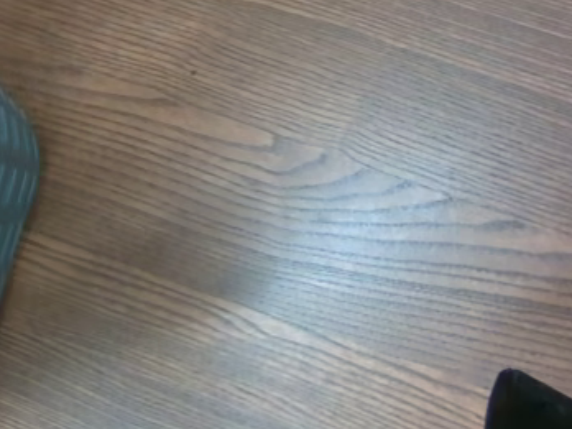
How far into the scene is pixel x=138, y=2, counting from the camera?
Answer: It's 37.8 centimetres away.
What's the as-the-crow-flies distance from pixel x=278, y=232 to pixel x=40, y=270?
Answer: Roughly 17.5 centimetres in a straight line.
Quick check: how far is pixel x=462, y=319 from pixel x=138, y=2?
Answer: approx 32.7 centimetres
how far is it pixel x=521, y=267 to pixel x=179, y=406
Answer: The distance is about 26.3 centimetres.
